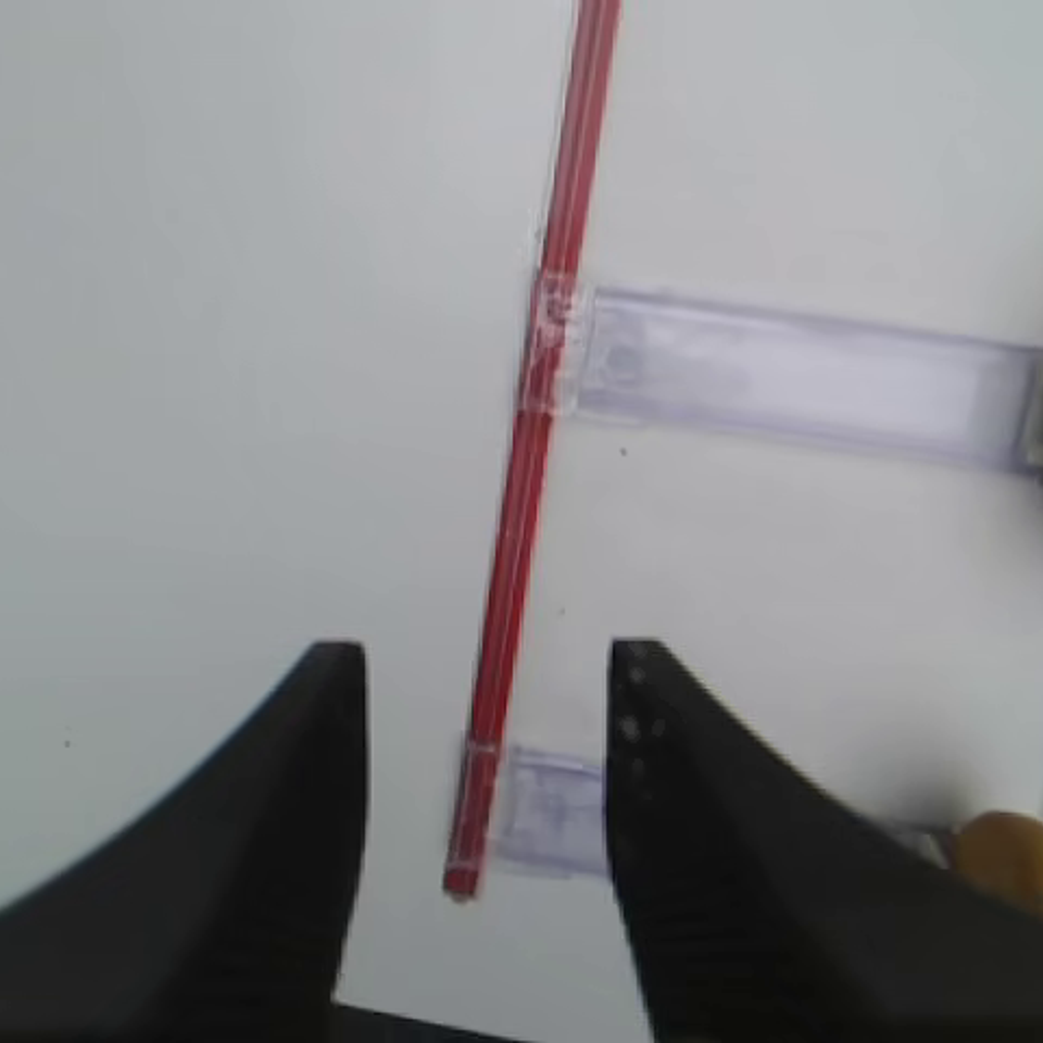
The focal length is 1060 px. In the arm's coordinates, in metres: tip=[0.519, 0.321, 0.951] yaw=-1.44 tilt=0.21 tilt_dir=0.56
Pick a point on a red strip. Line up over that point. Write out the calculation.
Red strip: at (524, 544)
Spot straight below the gripper: (534, 452)
Offset right in the image ≈ -0.004 m
Offset up in the image ≈ -0.027 m
Image right, in the arm's axes = (cos(yaw), sin(yaw)) = (cos(-1.44), sin(-1.44)) = (0.130, -0.991)
Image up, in the arm's axes = (-sin(yaw), cos(yaw)) = (0.991, 0.130)
Move = offset right × image right + offset up × image up = -0.004 × (0.130, -0.991) + (-0.027) × (0.991, 0.130) = (-0.027, 0.000) m
Target = tip + move = (0.519, 0.321) + (-0.027, 0.000) = (0.492, 0.321) m
Distance to move = √((-0.027)² + 0.000²) = 0.027 m
Already lined up (within 0.02 m)? 0.027 ≥ 0.02, so no
